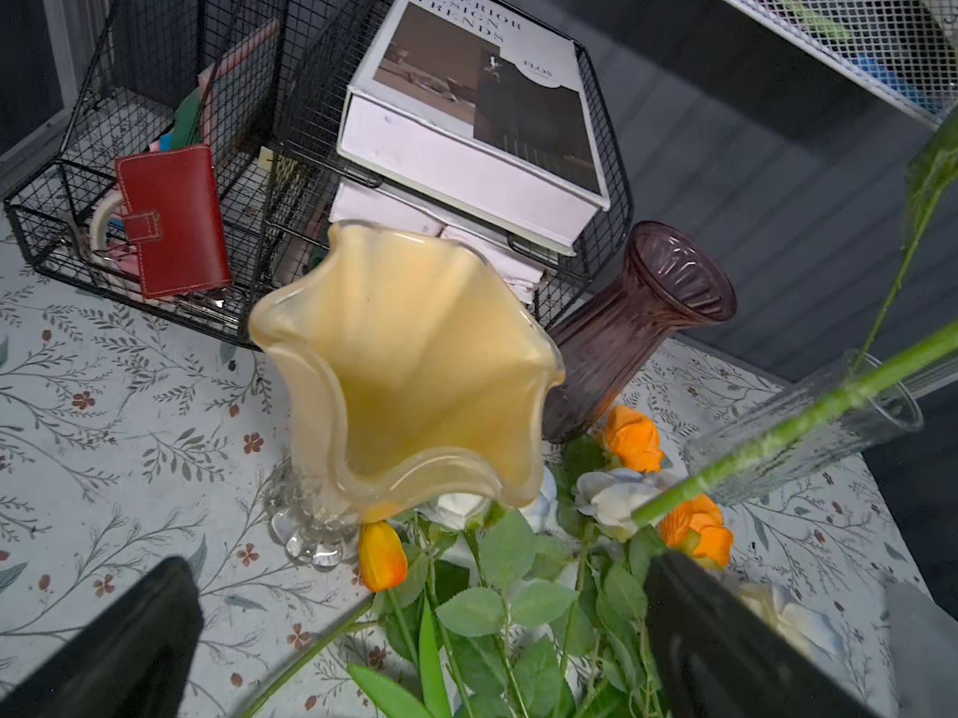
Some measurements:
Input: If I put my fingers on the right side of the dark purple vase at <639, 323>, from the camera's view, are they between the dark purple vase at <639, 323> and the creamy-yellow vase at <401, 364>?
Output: No
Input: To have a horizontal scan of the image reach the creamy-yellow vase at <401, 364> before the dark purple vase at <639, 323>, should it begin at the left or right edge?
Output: Left
